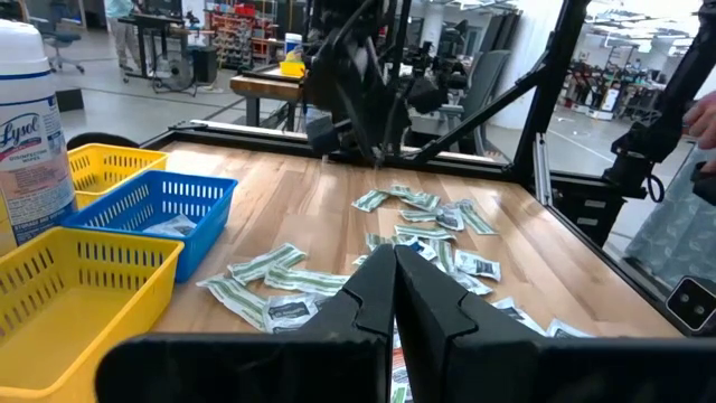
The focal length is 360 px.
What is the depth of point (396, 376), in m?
0.278
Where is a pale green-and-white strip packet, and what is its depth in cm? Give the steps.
Location: (250, 270)
Opposite edges: (233, 276), (299, 250)
Span in the image = sqrt((299 - 233)**2 + (276 - 250)**2) = 71 px
True span ~ 8.1 cm
Depth = focal length * true span / span in the image = 360 * 8.1 / 71 = 41.1 cm
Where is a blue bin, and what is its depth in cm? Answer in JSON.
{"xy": [162, 194], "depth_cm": 45.1}
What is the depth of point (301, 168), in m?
0.684
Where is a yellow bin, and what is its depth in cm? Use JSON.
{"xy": [87, 279], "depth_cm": 32.0}
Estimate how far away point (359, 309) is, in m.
0.067
